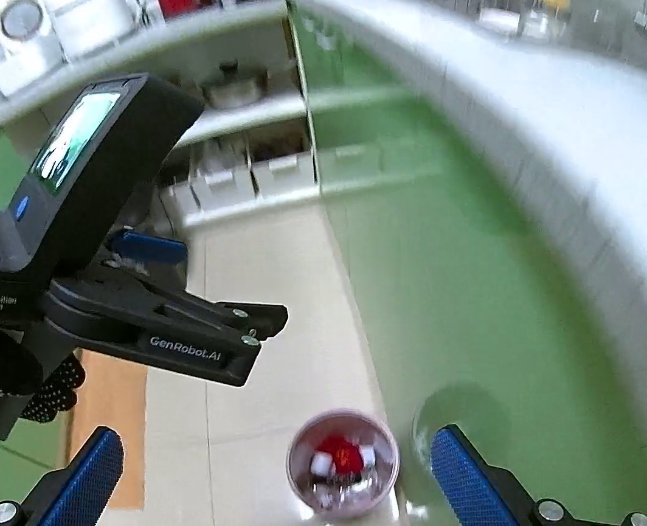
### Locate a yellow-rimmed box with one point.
no yellow-rimmed box in this image

### I'd like the distance from the camera to the white counter at (548,117). Use cm. No need to be exact.
15 cm

